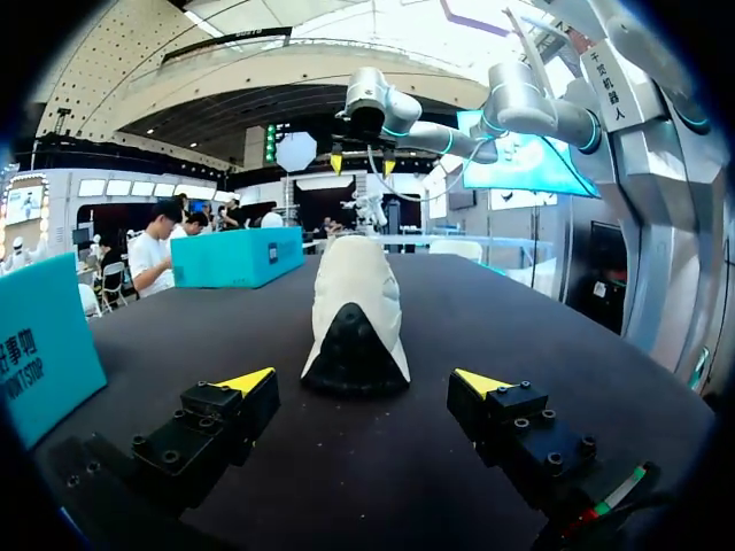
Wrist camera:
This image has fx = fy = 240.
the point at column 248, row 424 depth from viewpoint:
71 millimetres
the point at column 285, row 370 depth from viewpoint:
216 millimetres
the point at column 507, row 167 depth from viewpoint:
1370 millimetres
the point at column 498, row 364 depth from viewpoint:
209 millimetres
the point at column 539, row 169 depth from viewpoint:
1226 millimetres
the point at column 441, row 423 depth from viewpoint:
144 millimetres
